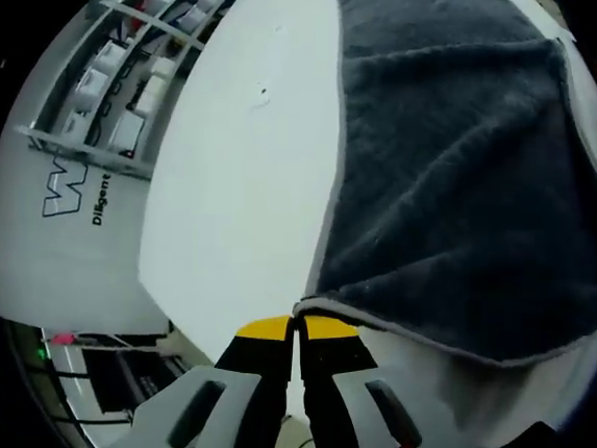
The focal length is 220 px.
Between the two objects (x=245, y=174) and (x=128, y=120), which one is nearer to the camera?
(x=245, y=174)

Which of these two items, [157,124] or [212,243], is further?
[157,124]

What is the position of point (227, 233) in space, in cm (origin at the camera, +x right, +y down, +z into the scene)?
(-10.9, 1.6, 32.9)

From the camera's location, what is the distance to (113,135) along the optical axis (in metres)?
1.325

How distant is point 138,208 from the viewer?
6.192 feet

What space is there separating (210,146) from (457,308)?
47.3cm

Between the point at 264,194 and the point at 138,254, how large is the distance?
2.296 metres

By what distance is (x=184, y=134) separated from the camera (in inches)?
21.30

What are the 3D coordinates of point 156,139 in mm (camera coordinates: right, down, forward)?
(-1566, -932, 1958)

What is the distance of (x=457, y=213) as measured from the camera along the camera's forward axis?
0.138m

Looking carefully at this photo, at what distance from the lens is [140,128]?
5.168ft

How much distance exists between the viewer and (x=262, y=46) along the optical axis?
0.394 meters

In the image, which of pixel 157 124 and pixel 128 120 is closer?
pixel 128 120

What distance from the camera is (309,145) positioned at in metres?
0.259

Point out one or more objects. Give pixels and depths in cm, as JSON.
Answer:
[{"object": "grey towel", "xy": [455, 177], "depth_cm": 14.0}, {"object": "white desk", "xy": [237, 208], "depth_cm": 32.3}]

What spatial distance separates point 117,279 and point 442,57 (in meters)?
2.601

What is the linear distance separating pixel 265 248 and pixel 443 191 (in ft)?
0.690

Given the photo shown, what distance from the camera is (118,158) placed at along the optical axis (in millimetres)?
1268
